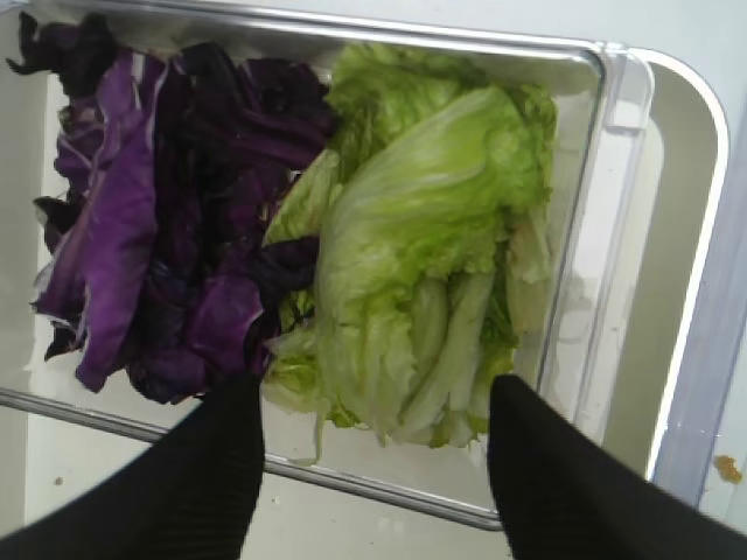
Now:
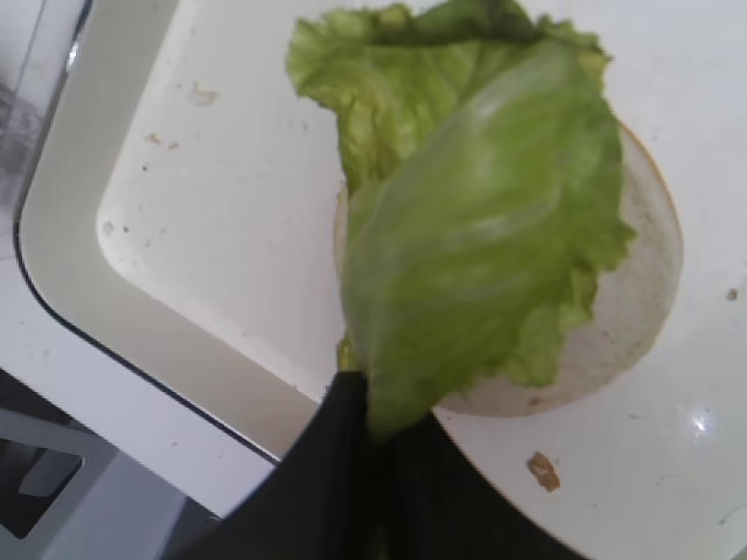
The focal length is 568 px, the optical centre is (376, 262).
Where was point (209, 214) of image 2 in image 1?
out of view
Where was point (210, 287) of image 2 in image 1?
out of view
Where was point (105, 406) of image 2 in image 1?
out of view
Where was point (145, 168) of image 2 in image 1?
out of view
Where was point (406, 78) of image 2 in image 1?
moved
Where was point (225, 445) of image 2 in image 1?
out of view
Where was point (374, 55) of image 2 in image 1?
moved
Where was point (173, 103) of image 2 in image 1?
out of view
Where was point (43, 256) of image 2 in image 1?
out of view
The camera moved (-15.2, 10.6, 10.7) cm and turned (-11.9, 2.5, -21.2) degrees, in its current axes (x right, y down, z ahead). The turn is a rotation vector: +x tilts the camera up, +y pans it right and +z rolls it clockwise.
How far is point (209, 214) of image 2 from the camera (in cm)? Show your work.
Match in image 1: out of view, so can't triangulate
Estimated depth ≈ 18.7 cm
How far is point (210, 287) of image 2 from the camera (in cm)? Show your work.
Match in image 1: out of view, so can't triangulate
Estimated depth ≈ 19.4 cm
